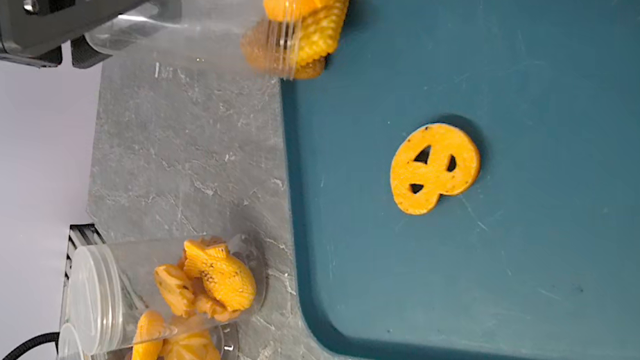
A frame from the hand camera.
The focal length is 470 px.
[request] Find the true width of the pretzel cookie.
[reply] 4.6 centimetres wide.
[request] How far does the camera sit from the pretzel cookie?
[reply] 22.9 centimetres from the camera.
